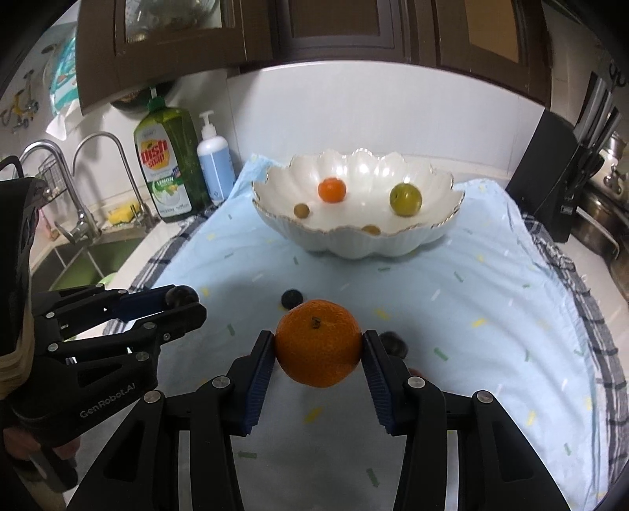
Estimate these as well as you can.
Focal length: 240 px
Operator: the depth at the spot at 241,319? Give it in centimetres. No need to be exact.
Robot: It's 23 centimetres away.
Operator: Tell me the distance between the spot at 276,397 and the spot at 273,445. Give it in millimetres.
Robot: About 40 millimetres.
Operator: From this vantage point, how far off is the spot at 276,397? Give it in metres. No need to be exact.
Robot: The spot at 276,397 sits about 0.17 metres away.
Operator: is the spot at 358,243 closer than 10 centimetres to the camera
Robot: no
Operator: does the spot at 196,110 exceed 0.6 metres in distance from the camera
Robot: no
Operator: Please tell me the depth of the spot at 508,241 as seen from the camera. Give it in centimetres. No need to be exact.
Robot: The depth is 29 centimetres.
